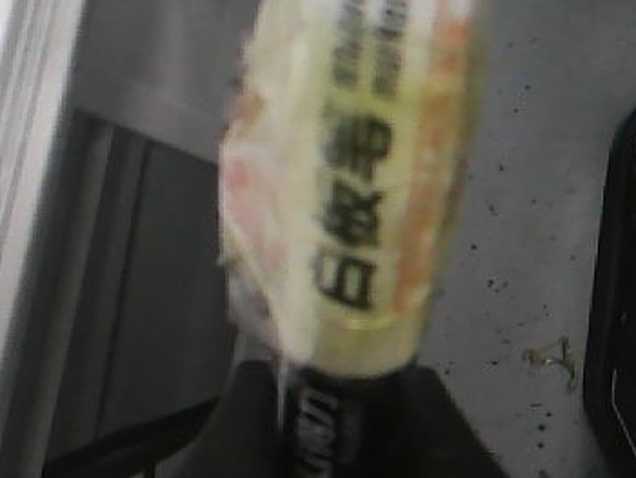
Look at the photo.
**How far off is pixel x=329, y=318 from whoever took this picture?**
Pixel x=329, y=318 appears at a camera distance of 86mm.

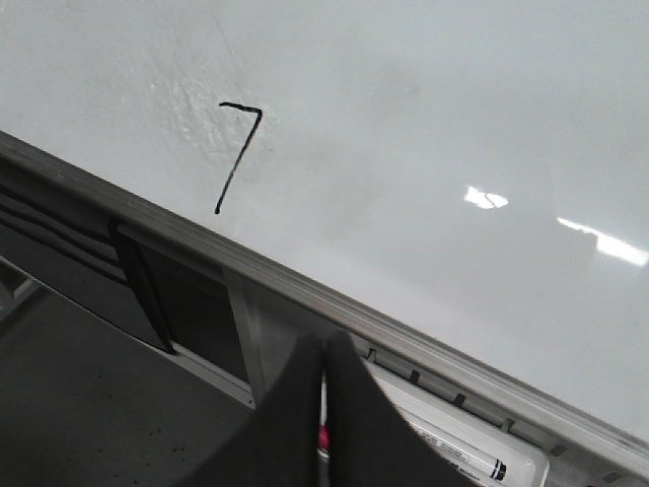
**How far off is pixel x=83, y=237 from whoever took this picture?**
Pixel x=83, y=237 appears at a camera distance of 559mm.

